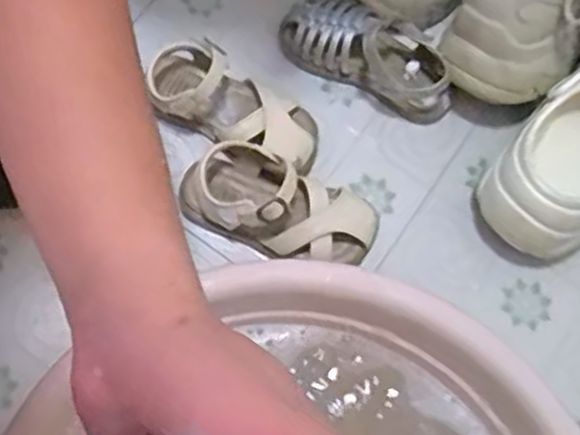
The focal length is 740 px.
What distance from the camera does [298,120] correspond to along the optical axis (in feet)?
2.02

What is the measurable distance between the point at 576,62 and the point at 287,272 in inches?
13.11

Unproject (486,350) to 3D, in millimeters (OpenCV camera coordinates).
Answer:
(115, 78, 444)

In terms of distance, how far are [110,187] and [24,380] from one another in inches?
12.88

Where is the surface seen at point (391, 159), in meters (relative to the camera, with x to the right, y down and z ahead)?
(0.087, -0.050, 0.641)

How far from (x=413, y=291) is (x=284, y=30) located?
300mm

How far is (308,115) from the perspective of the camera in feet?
2.06

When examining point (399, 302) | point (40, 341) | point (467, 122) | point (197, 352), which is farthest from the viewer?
point (467, 122)

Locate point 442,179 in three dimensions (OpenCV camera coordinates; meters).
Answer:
(0.130, -0.033, 0.643)

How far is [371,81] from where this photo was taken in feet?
2.12

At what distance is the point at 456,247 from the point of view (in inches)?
24.61

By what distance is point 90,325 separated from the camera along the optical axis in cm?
28.0

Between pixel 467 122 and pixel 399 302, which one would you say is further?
pixel 467 122

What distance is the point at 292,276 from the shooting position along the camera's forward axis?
1.443 feet

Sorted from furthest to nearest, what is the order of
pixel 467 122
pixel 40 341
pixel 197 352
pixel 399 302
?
1. pixel 467 122
2. pixel 40 341
3. pixel 399 302
4. pixel 197 352

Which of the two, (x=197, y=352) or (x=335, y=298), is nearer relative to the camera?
(x=197, y=352)

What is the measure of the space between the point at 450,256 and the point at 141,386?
39.9 cm

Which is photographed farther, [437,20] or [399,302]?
[437,20]

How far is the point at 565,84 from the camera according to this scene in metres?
0.58

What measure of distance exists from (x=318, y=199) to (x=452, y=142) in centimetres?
14.7

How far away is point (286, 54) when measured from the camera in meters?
0.66

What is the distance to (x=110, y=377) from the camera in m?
0.28

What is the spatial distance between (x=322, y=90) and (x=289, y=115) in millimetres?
60
